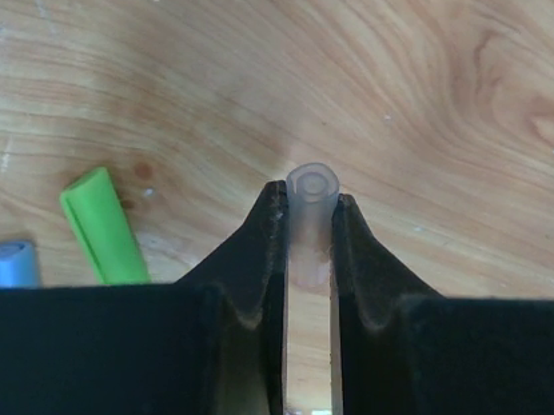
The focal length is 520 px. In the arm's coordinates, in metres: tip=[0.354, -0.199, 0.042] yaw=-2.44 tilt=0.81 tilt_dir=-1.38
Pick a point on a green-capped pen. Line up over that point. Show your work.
Green-capped pen: pixel (95, 214)
Where the gripper would land: (312, 204)
Offset right in the picture ≈ -0.057 m
Offset up in the picture ≈ -0.002 m
Picture right, in the arm's axes = (cos(yaw), sin(yaw)) = (cos(-2.44), sin(-2.44)) = (-0.764, -0.645)
Picture up, in the arm's axes = (-sin(yaw), cos(yaw)) = (0.645, -0.764)
Move = offset right * picture right + offset up * picture up = -0.057 * (-0.764, -0.645) + (-0.002) * (0.645, -0.764) = (0.042, 0.038) m
Target = tip + move = (0.354, -0.199) + (0.042, 0.038) = (0.396, -0.161) m
Distance to move = sqrt(0.042^2 + 0.038^2) = 0.057 m
Lined up to begin with (within 0.02 m)? 0.057 >= 0.02, so no
